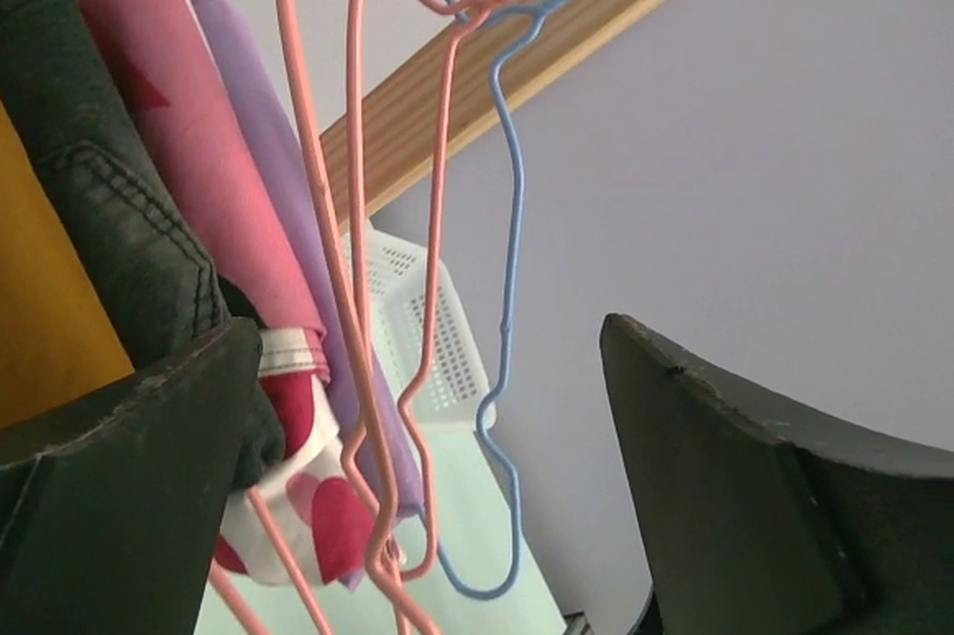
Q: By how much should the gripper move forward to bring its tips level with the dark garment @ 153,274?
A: around 2.1 in
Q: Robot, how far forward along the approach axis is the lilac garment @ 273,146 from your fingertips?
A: around 5.9 in
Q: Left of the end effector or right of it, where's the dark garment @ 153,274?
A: left
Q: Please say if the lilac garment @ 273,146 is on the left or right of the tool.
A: left
